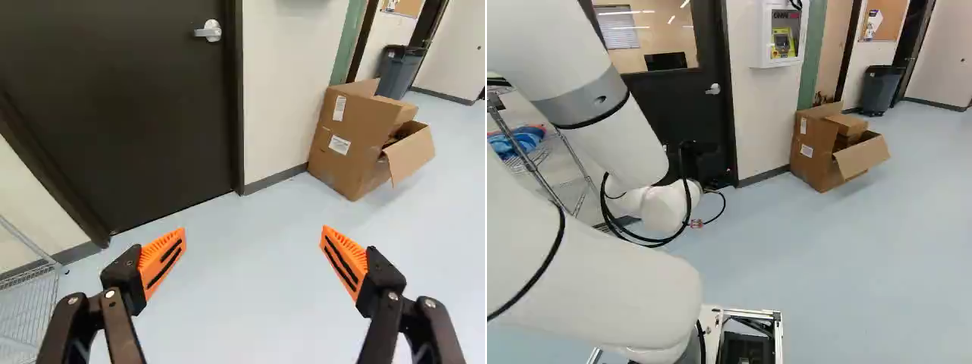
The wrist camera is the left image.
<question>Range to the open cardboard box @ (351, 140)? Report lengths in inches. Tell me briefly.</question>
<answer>The open cardboard box @ (351, 140) appears at a camera distance of 46.4 inches.</answer>
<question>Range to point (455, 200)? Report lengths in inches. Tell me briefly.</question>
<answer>Point (455, 200) appears at a camera distance of 53.3 inches.</answer>
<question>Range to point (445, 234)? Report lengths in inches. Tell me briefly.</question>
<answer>Point (445, 234) appears at a camera distance of 44.3 inches.</answer>
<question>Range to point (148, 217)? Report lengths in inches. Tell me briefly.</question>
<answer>Point (148, 217) appears at a camera distance of 47.2 inches.</answer>
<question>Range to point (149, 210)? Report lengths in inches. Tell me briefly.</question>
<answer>Point (149, 210) appears at a camera distance of 46.2 inches.</answer>
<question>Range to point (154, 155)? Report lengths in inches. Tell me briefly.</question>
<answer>Point (154, 155) appears at a camera distance of 39.5 inches.</answer>
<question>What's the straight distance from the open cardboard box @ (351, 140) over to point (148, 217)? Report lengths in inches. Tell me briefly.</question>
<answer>Going straight from the open cardboard box @ (351, 140) to point (148, 217) covers 56.8 inches.</answer>
